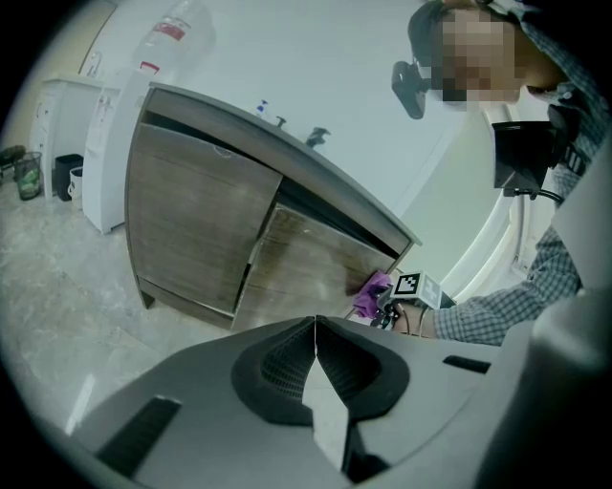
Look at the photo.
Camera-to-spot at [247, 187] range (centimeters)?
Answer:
The depth is 26.4 cm.
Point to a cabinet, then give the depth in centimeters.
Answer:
[211, 240], 30.1 cm
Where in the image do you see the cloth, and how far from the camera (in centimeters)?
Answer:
[365, 304], 37.7 cm
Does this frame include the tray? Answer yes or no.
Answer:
No.
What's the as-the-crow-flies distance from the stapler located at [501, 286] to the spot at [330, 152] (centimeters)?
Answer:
I can't see the stapler here.
